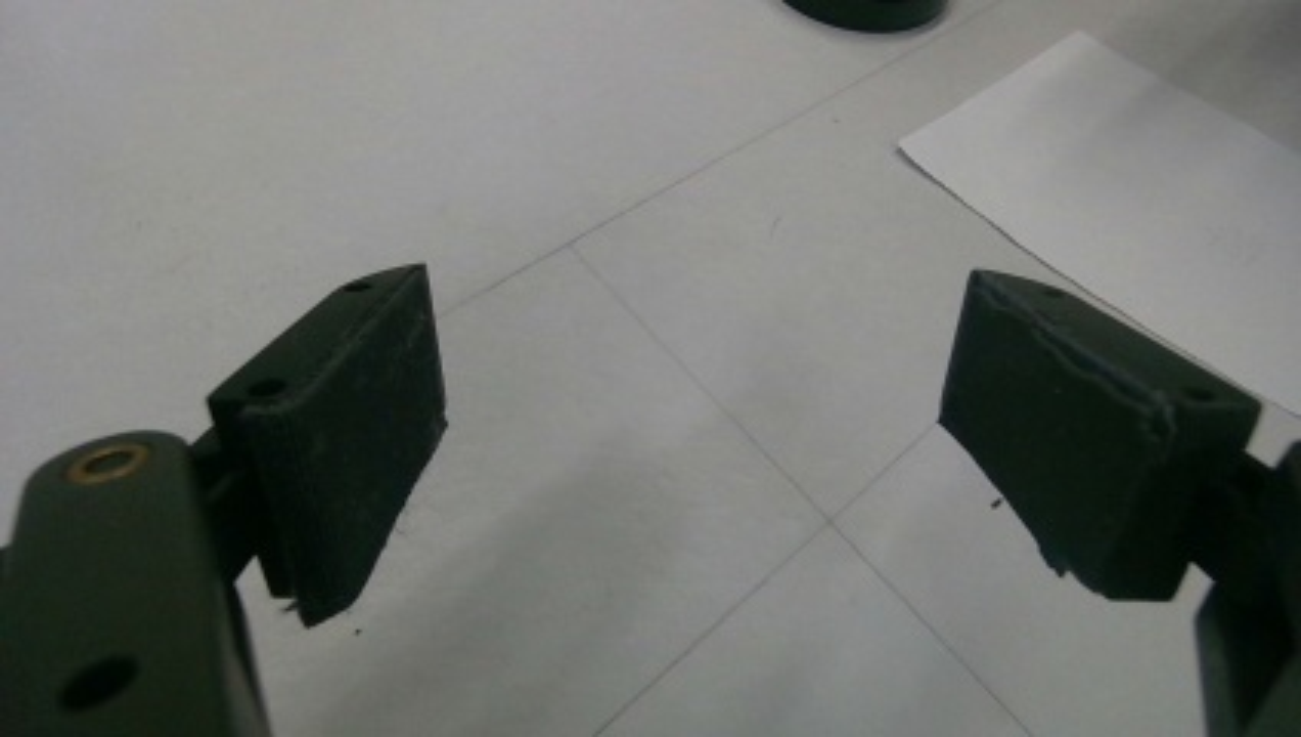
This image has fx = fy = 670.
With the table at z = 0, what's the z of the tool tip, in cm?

about 4.3 centimeters

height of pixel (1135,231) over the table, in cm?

about 0.0 centimeters

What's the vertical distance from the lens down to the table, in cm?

about 13.3 centimeters

